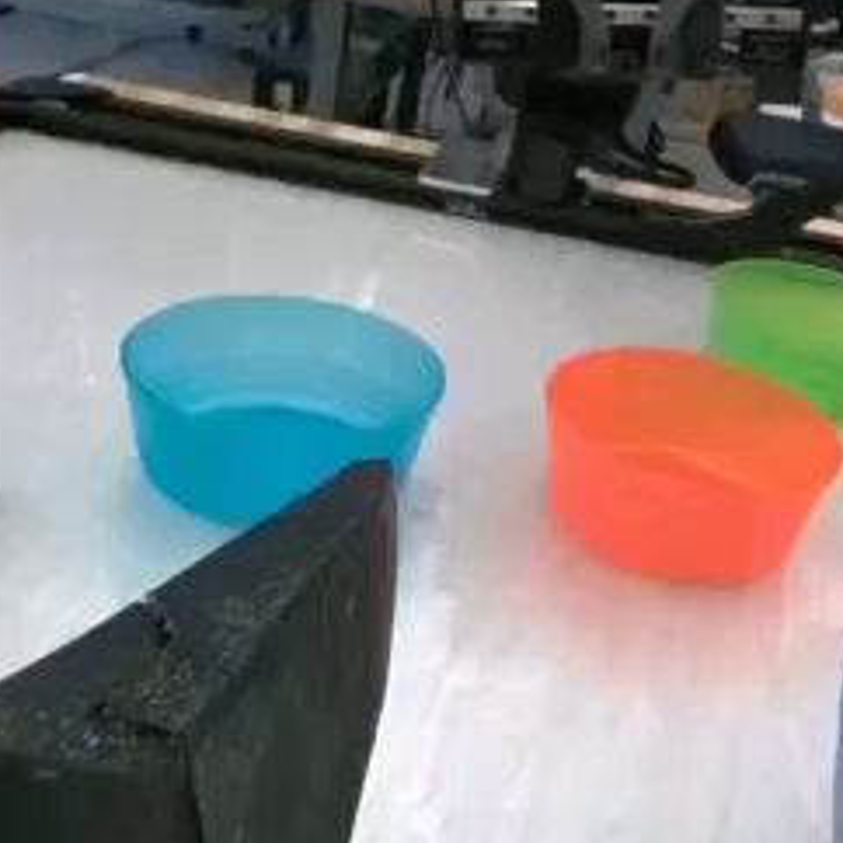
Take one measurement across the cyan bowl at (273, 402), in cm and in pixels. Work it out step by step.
Physical size ≈ 11.4 cm
Opposite edges: (132, 428), (444, 374)
Size in pixels = √((444 − 132)² + (428 − 374)²) = 317 px
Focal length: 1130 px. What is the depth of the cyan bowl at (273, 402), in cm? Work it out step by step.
Distance from the camera = focal length × physical size ÷ size in pixels = 1130 × 11.4 ÷ 317 = 40.6 cm
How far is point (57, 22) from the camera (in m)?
3.72
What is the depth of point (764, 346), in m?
0.58
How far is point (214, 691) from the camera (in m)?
0.06
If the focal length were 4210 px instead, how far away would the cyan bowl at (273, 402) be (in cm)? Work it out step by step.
Distance from the camera = focal length × physical size ÷ size in pixels = 4210 × 11.4 ÷ 317 = 151.4 cm
